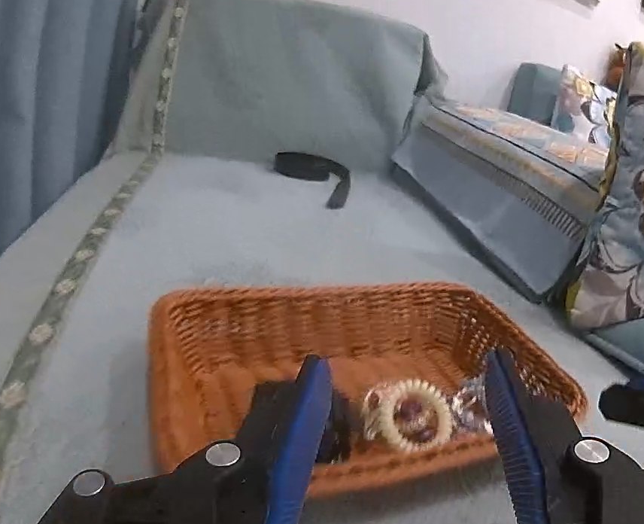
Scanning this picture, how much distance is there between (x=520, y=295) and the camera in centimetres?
63.2

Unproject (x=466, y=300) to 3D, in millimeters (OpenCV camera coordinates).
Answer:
(134, 36, 414)

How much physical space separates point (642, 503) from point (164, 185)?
866 millimetres

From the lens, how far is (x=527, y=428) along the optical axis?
3.37 inches

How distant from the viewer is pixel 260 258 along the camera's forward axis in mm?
581

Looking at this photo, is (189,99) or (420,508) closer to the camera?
(420,508)

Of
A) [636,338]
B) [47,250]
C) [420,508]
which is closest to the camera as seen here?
[420,508]

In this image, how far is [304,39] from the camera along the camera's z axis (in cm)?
111.6

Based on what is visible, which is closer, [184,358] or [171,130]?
[184,358]

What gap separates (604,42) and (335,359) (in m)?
1.712

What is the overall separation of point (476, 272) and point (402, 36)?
2.689ft

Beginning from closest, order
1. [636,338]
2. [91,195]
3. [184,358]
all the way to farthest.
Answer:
[184,358], [636,338], [91,195]

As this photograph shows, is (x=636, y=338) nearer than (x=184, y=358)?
No

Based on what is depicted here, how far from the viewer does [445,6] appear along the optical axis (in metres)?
1.269

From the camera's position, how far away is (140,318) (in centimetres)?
41.6

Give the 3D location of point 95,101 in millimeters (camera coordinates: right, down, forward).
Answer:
(-572, -380, 995)

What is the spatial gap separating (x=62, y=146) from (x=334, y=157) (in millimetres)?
682

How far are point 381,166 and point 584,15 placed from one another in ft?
3.364

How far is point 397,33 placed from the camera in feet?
3.853

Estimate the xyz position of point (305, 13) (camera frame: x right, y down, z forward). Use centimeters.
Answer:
(-6.8, -65.3, 110.3)

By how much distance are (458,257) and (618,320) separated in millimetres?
292

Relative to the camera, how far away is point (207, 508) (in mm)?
70

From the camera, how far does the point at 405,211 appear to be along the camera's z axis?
92.5cm
